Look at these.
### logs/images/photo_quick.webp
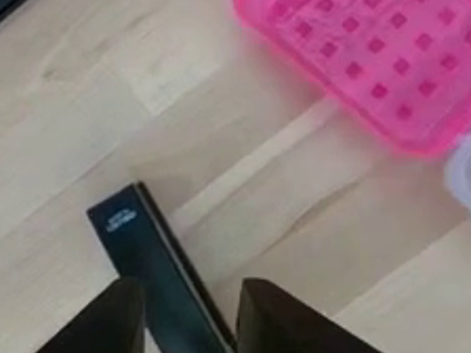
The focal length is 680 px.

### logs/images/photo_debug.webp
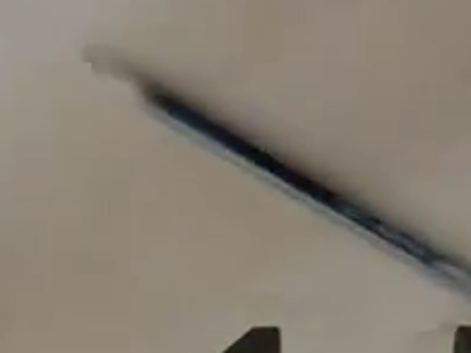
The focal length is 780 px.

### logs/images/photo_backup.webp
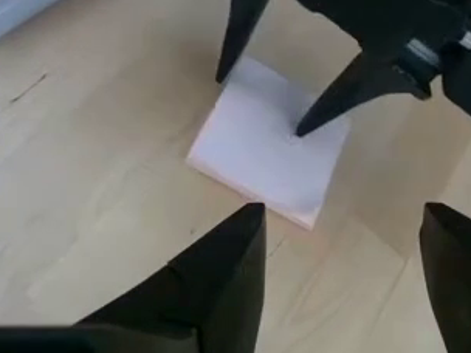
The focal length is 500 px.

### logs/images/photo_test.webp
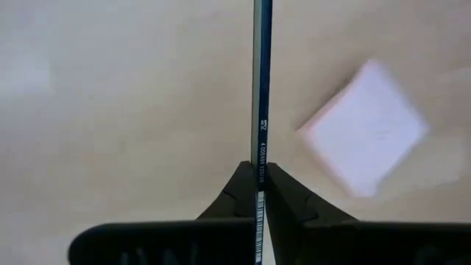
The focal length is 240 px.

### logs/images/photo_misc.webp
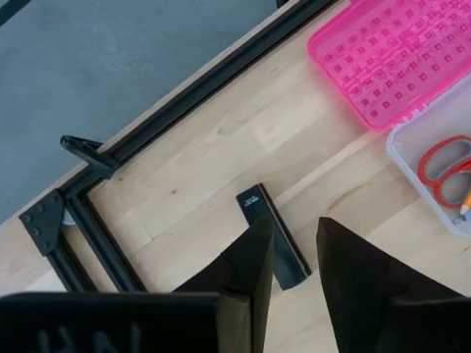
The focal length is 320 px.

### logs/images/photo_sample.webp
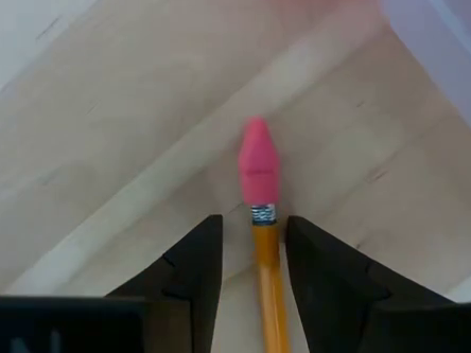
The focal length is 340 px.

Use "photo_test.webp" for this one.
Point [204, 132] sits 17.1 centimeters from the camera.
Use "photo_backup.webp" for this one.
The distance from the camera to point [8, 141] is 24.4 centimeters.
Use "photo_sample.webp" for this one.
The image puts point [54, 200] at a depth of 10.6 centimeters.
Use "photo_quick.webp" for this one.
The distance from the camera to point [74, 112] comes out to 38.1 centimeters.
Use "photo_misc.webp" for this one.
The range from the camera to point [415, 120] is 34.6 centimeters.
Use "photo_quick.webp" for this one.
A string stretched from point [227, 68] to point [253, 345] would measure 30.1 centimeters.
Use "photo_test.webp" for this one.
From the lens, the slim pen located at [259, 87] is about 9.5 centimeters away.
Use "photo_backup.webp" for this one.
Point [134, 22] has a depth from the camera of 28.7 centimeters.
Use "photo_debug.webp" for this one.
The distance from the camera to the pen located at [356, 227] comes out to 21.8 centimeters.
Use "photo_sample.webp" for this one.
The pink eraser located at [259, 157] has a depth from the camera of 9.8 centimeters.
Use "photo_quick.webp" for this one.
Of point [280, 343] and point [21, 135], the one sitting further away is point [21, 135].
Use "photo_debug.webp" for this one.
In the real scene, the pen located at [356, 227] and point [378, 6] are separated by 6.1 centimeters, point to point.
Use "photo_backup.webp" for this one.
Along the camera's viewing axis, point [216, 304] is 6.9 centimeters out.
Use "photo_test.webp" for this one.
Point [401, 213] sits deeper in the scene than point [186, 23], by 5.6 centimeters.
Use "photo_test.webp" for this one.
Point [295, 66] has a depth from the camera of 17.2 centimeters.
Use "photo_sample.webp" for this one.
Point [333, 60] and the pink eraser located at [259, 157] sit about 3.6 centimeters from each other.
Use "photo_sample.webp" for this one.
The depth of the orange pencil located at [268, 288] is 10.4 centimeters.
